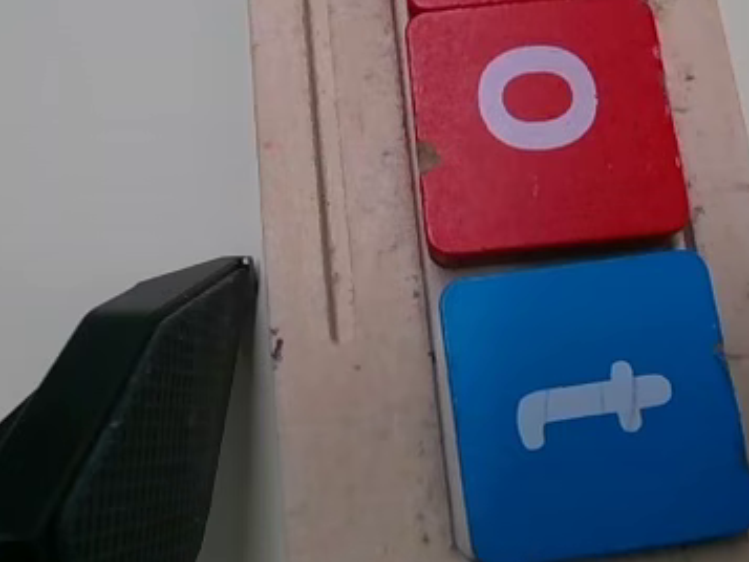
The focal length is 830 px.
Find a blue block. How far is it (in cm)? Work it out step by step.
Location: (626, 462)
Opposite edges: (570, 265), (613, 553)
Apparent span = √((613 - 570)² + (553 - 265)²) = 291 px
Physical span ≈ 3.0 cm
Depth = focal length × physical span / apparent span = 830 × 3.0 / 291 = 8.6 cm
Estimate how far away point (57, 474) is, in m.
0.06
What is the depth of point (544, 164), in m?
0.10
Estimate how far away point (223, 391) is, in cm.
8.6
